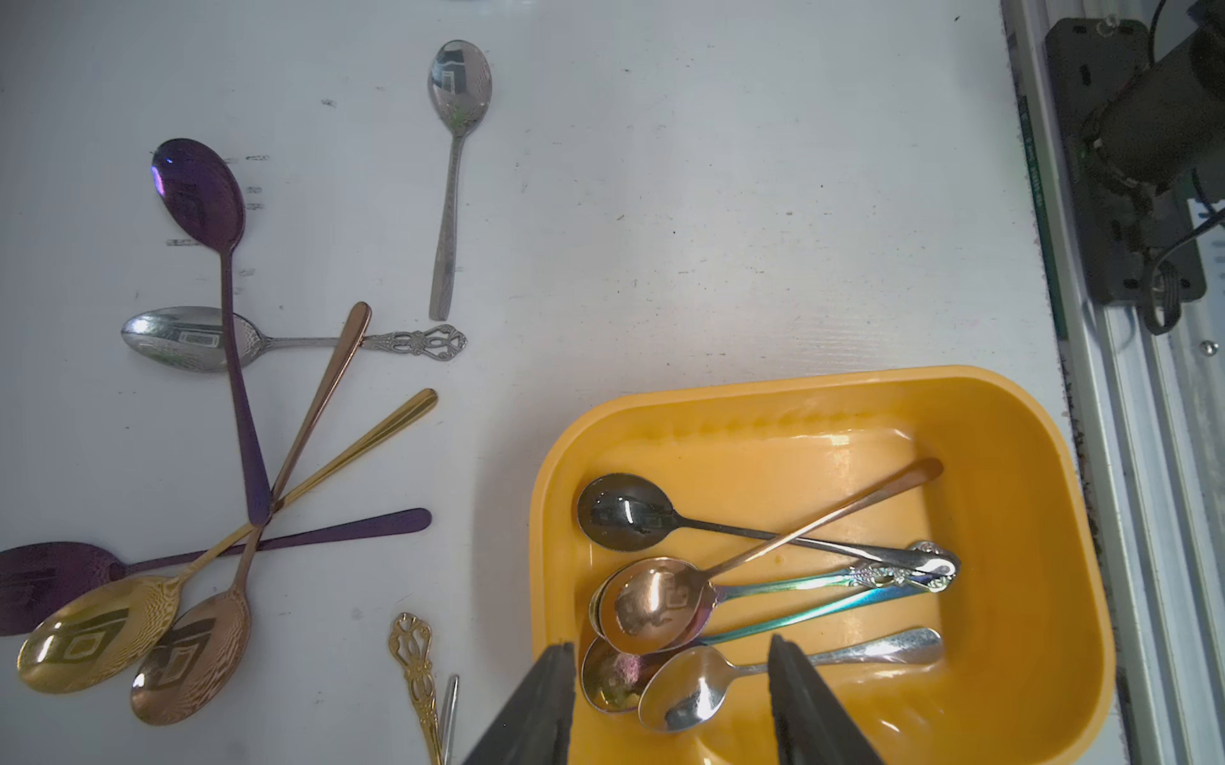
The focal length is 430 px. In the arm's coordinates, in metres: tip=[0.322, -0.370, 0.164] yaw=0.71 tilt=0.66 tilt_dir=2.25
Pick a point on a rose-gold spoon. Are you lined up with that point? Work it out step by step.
Rose-gold spoon: pixel (656, 606)
Spot straight below the gripper: (638, 564)
Gap right in the picture ≈ 0.008 m
Gap up in the picture ≈ -0.018 m
Picture right, in the arm's axes = (cos(yaw), sin(yaw)) = (cos(0.71), sin(0.71)) = (0.758, 0.652)
Picture up, in the arm's axes = (-sin(yaw), cos(yaw)) = (-0.652, 0.758)
Move = gap right · picture right + gap up · picture up = 0.008 · (0.758, 0.652) + (-0.018) · (-0.652, 0.758) = (0.018, -0.008) m
Target = tip + move = (0.322, -0.370) + (0.018, -0.008) = (0.340, -0.378) m
Distance to move = √(0.018² + (-0.008)²) = 0.01970 m
Lined up (within 0.02 m)? 0.01970 < 0.02, so yes
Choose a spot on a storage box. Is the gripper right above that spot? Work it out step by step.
Storage box: pixel (1034, 464)
Spot straight below the gripper: (638, 564)
Gap right in the picture ≈ 0.192 m
Gap up in the picture ≈ 0.046 m
Picture right, in the arm's axes = (cos(yaw), sin(yaw)) = (cos(0.71), sin(0.71)) = (0.758, 0.652)
Picture up, in the arm's axes = (-sin(yaw), cos(yaw)) = (-0.652, 0.758)
Move = gap right · picture right + gap up · picture up = 0.192 · (0.758, 0.652) + 0.046 · (-0.652, 0.758) = (0.116, 0.160) m
Target = tip + move = (0.322, -0.370) + (0.116, 0.160) = (0.438, -0.210) m
Distance to move = √(0.116² + 0.160²) = 0.198 m
Lined up (within 0.02 m)? 0.198 ≥ 0.02, so no
